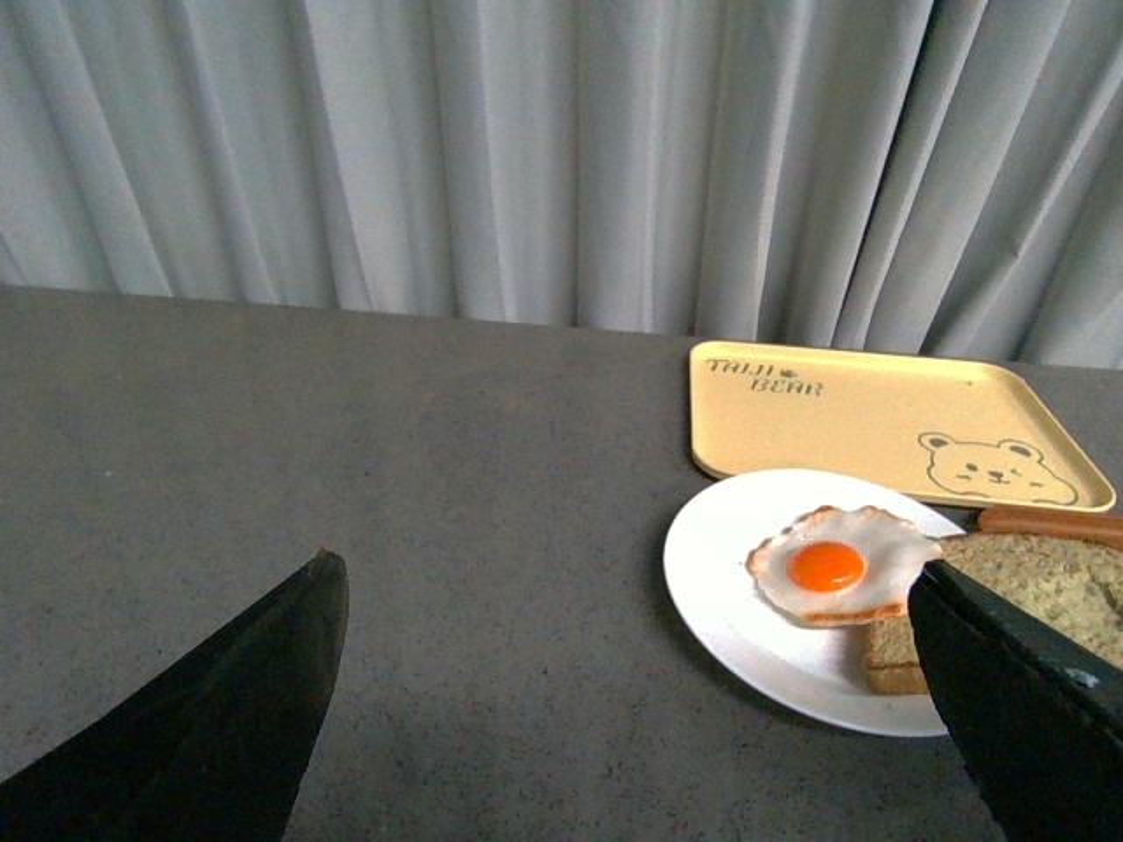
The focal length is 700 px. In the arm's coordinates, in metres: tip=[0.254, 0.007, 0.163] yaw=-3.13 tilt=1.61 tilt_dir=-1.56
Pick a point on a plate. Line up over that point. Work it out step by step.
Plate: at (729, 606)
Going straight down, the gripper lands: below the image
Gap right in the image ≈ 0.099 m
Gap up in the image ≈ 0.237 m
Image right, in the arm's axes = (cos(yaw), sin(yaw)) = (cos(-3.13), sin(-3.13)) = (-1.000, -0.012)
Image up, in the arm's axes = (-sin(yaw), cos(yaw)) = (0.012, -1.000)
Move = gap right × image right + gap up × image up = 0.099 × (-1.000, -0.012) + 0.237 × (0.012, -1.000) = (-0.096, -0.238) m
New position = tip + move = (0.254, 0.007) + (-0.096, -0.238) = (0.158, -0.231) m
Distance to move = √((-0.096)² + (-0.238)²) = 0.257 m
Lined up already (within 0.02 m)? 0.257 ≥ 0.02, so no
